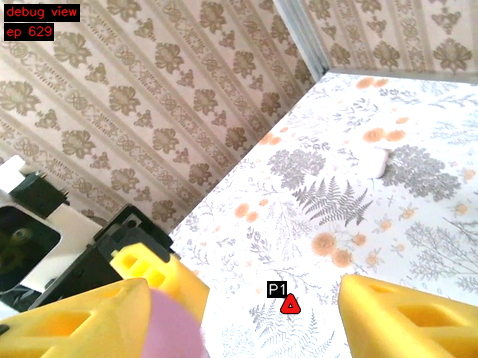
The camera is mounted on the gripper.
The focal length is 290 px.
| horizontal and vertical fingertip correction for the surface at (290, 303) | Right by 7.3 cm, then down by 27.8 cm. |
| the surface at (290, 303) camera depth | 43.1 cm. |
